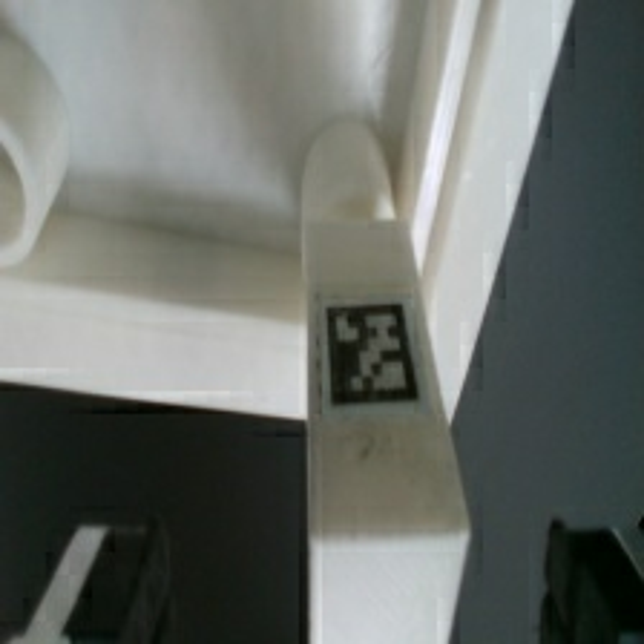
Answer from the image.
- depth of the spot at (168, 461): 0.22 m.
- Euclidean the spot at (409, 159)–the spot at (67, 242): 0.12 m.
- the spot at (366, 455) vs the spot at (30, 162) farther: The spot at (30, 162).
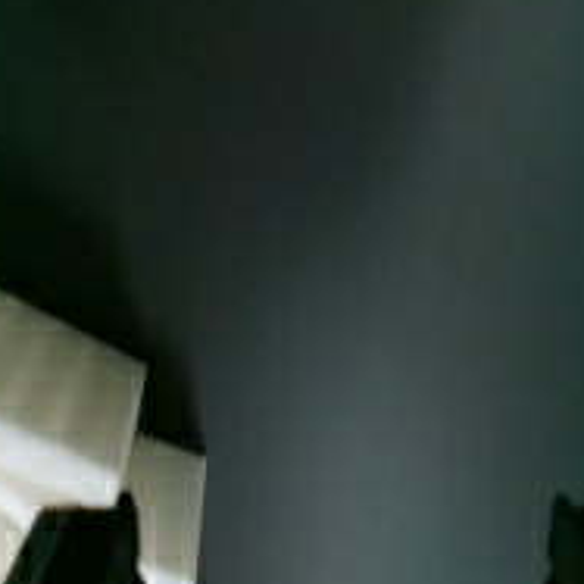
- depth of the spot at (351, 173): 0.13 m.
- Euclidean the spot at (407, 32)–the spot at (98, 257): 0.09 m.
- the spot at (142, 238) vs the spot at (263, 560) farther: The spot at (263, 560).
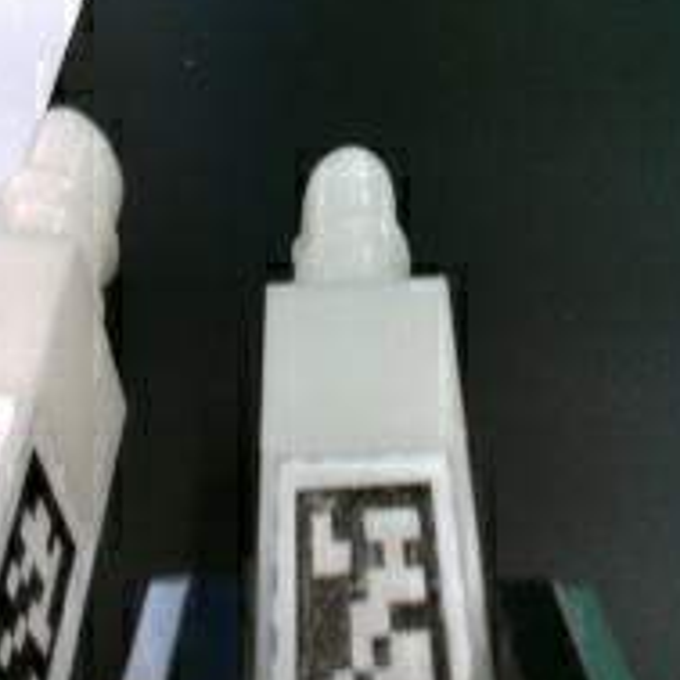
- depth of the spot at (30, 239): 0.10 m.
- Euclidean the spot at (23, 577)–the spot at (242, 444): 0.04 m.
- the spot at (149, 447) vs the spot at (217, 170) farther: The spot at (217, 170).
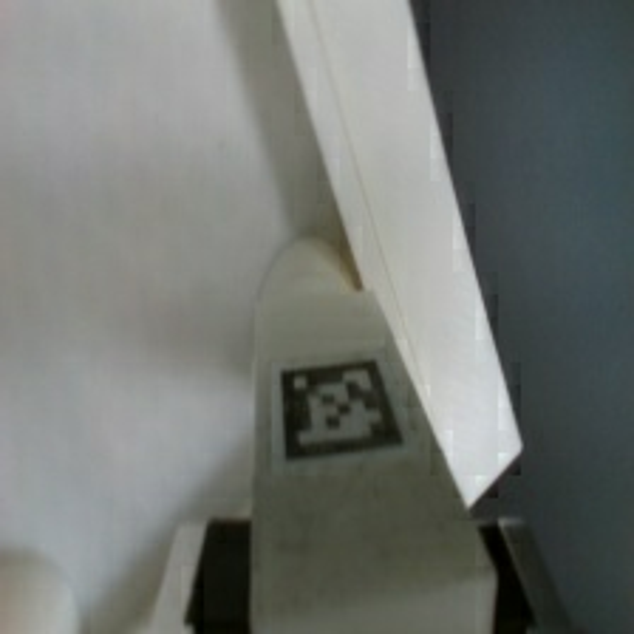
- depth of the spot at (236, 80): 0.13 m.
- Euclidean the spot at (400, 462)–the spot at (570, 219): 0.11 m.
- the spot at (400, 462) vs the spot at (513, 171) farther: The spot at (513, 171).
